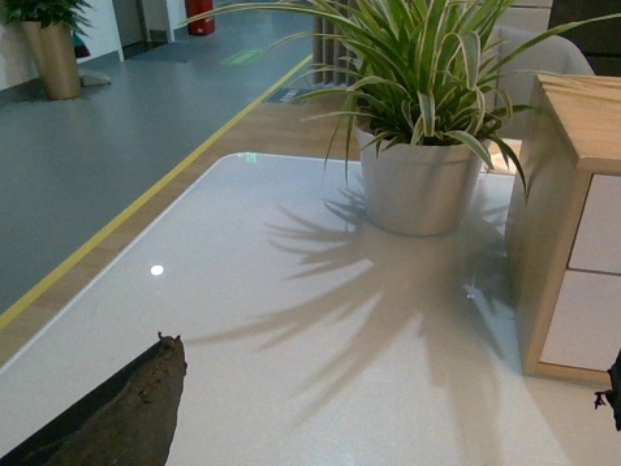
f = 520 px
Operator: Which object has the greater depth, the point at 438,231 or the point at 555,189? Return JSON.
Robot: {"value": "point at 438,231"}
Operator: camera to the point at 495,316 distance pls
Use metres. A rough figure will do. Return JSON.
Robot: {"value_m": 0.53}
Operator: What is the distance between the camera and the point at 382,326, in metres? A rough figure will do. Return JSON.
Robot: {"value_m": 0.52}
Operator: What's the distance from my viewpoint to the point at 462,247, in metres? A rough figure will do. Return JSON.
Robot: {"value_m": 0.65}
